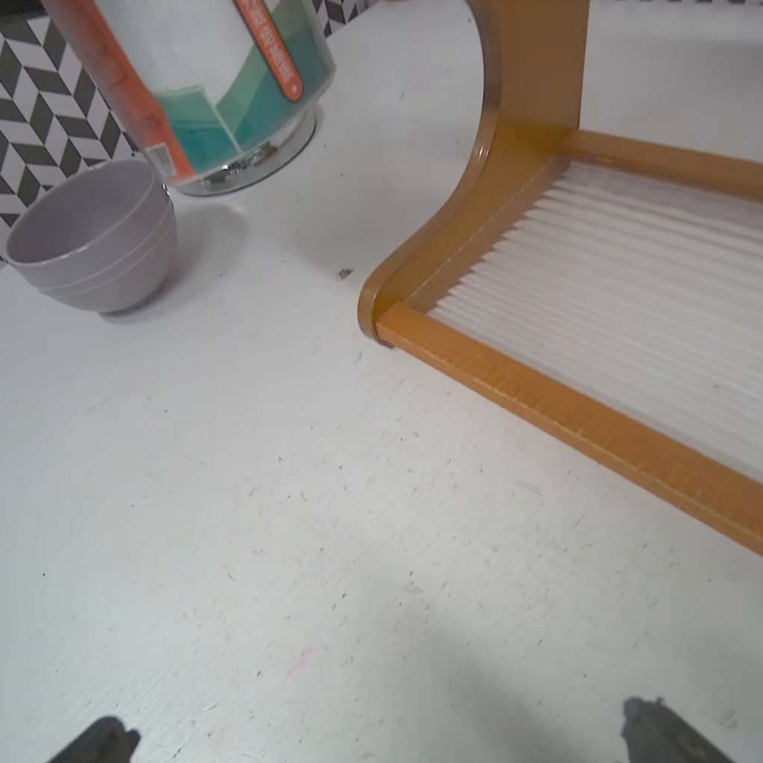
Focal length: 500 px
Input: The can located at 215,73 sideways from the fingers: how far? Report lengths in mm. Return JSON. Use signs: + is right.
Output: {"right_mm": -49}
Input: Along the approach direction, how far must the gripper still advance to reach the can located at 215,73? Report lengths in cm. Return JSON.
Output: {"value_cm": 15.0}
